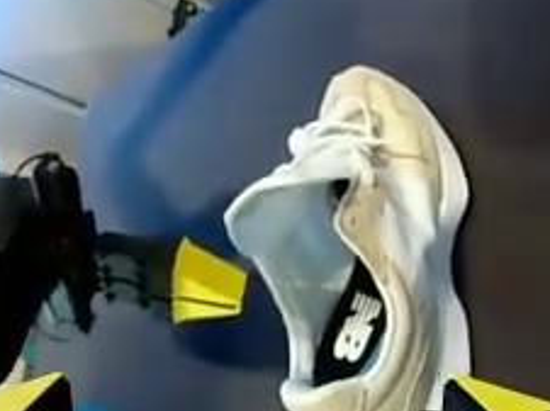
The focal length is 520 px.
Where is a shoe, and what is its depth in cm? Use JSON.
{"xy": [346, 232], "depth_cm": 28.7}
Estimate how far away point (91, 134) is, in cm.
110.9
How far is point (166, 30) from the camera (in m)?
2.75
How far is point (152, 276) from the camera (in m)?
0.25
